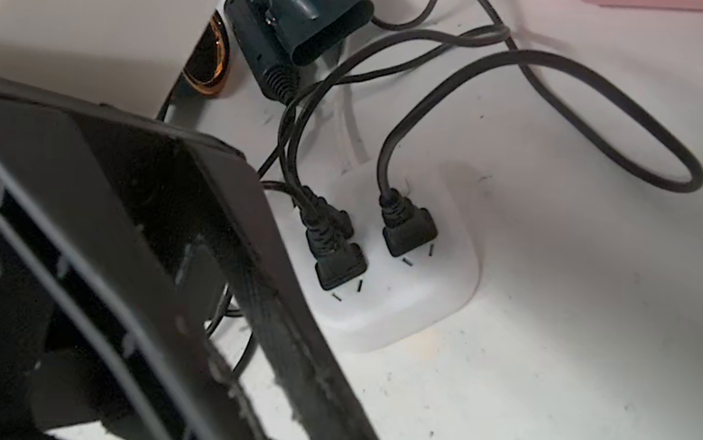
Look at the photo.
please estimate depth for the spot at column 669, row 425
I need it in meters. The camera is 0.273 meters from the spot at column 669, row 425.
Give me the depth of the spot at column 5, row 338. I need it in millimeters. 99 millimeters or so.
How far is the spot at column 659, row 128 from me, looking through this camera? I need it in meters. Approximately 0.324 meters.
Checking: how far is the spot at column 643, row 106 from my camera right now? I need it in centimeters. Estimated at 36.1 centimeters.
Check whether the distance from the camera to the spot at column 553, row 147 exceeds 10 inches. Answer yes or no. yes
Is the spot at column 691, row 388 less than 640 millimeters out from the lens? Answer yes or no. yes
